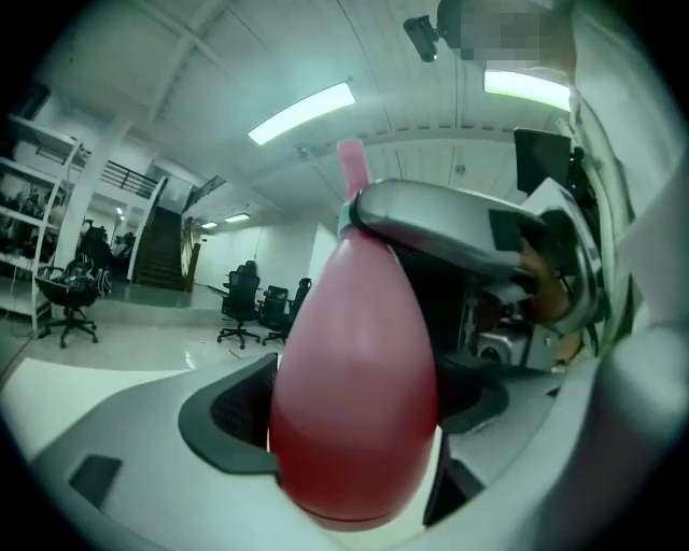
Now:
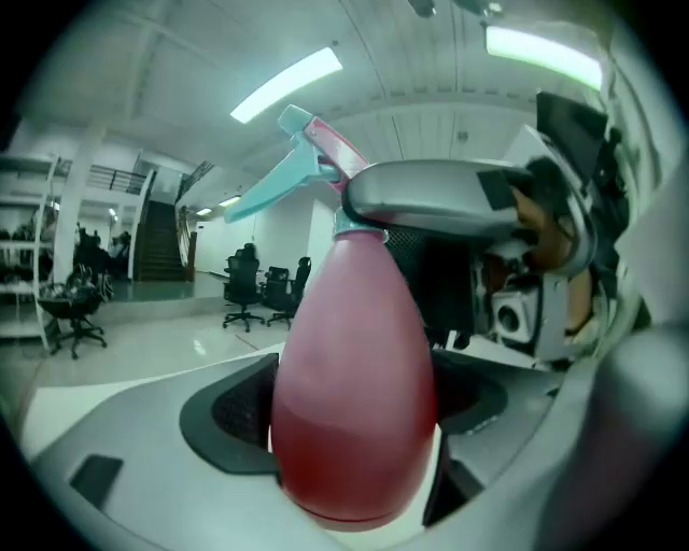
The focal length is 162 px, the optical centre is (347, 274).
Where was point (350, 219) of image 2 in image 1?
moved
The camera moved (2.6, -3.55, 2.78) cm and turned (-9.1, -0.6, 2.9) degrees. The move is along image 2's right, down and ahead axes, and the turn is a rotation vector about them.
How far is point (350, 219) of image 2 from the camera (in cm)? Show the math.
Match in image 1: it moved, so can't triangulate
Depth by eye ≈ 8.2 cm
